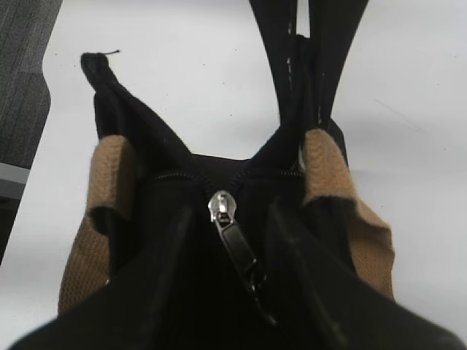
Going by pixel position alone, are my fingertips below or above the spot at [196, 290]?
above
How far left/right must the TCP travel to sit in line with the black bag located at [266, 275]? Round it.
right 1 cm
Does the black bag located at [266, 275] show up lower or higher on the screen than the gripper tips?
lower
